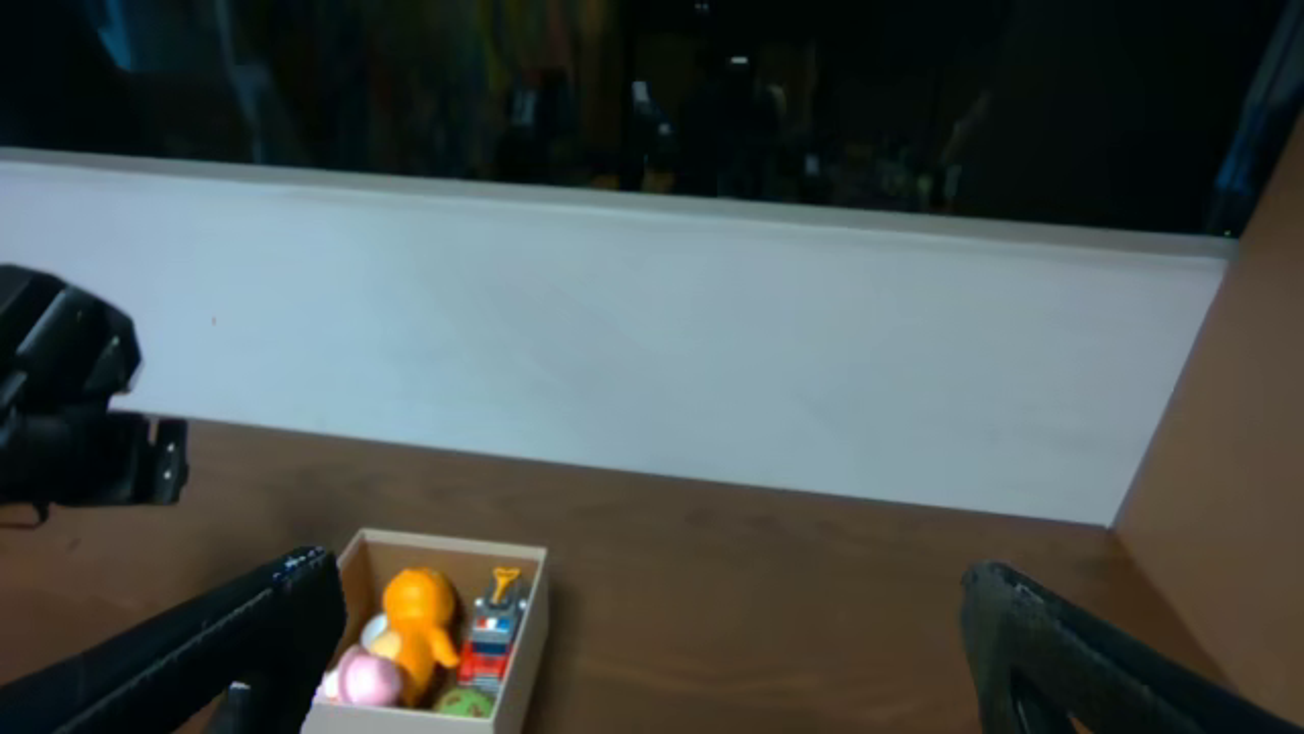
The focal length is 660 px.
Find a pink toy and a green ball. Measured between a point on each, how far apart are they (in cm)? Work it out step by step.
Pink toy: at (363, 682), depth ~ 49.7 cm
Green ball: at (463, 702), depth ~ 52.3 cm
Gap in the image plane ~ 7.4 cm
Depth gap = 52.3 - 49.7 = 2.6 cm
Straight-line distance = sqrt(gap in the image plane**2 + depth gap**2) = sqrt(7.4**2 + 2.6**2) = 7.8 cm
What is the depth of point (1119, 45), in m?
0.680
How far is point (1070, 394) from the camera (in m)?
0.810
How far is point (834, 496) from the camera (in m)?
0.908
